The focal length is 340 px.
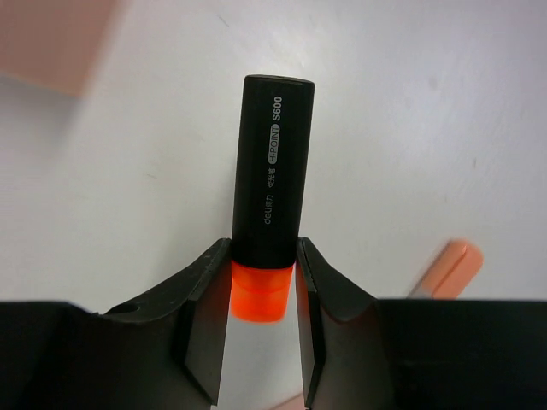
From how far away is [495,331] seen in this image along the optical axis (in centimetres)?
3.2

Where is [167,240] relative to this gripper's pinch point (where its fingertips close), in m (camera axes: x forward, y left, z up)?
(0.066, 0.064, -0.004)

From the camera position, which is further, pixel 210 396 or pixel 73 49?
pixel 73 49

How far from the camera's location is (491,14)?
0.208 meters

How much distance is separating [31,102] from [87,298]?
0.126 meters

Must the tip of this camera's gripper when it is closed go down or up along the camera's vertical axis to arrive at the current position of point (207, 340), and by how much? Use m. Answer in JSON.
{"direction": "down", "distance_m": 0.022}

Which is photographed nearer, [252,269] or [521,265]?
[252,269]

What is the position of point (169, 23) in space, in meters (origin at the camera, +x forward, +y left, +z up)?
(0.195, 0.063, 0.110)

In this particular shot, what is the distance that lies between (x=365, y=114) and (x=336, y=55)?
0.131 feet

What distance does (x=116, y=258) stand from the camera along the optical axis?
0.703ft

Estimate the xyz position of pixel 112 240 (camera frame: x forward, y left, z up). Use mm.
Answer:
(212, 104, -20)

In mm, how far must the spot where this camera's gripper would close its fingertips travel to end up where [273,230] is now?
26

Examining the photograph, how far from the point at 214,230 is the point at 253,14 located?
13.4 cm

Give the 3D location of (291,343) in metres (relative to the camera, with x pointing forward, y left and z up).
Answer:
(0.233, -0.011, -0.094)

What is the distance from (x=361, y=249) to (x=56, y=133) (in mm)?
205

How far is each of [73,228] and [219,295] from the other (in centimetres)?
14.3

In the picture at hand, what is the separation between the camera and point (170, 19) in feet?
0.639

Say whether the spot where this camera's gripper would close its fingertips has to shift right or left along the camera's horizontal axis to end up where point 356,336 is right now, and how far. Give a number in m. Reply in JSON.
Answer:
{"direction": "right", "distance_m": 0.017}

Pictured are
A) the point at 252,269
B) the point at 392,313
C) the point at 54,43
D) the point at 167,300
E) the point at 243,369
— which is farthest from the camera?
the point at 243,369

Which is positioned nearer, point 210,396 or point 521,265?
point 210,396

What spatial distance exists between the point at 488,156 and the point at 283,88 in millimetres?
181

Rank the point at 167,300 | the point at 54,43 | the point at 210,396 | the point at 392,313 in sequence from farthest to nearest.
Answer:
the point at 54,43, the point at 210,396, the point at 167,300, the point at 392,313

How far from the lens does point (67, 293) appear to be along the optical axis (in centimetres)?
21.6

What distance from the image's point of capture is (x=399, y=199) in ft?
0.728

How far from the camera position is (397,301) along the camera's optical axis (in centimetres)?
3.5

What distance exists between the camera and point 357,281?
229 millimetres

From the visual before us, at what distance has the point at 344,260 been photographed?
0.226 metres
